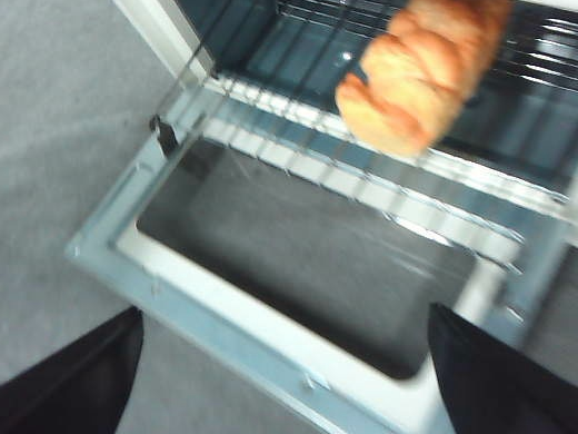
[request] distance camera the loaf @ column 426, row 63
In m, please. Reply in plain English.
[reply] From the viewpoint of this photo, the loaf @ column 426, row 63 is 0.243 m away.
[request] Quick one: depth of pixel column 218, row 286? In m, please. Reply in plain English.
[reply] In this image, the depth of pixel column 218, row 286 is roughly 0.328 m.
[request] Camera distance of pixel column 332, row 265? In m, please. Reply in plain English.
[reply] The distance between the lens and pixel column 332, row 265 is 0.351 m.
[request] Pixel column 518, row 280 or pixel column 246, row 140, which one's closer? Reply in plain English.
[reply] For pixel column 246, row 140 versus pixel column 518, row 280, closer to the camera is pixel column 518, row 280.
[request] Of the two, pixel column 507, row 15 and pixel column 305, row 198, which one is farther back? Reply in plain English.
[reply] Ranking pixel column 507, row 15 and pixel column 305, row 198 by depth, the farther comes out as pixel column 305, row 198.
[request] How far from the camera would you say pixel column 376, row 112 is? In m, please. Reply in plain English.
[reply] The estimated depth of pixel column 376, row 112 from the camera is 0.250 m.
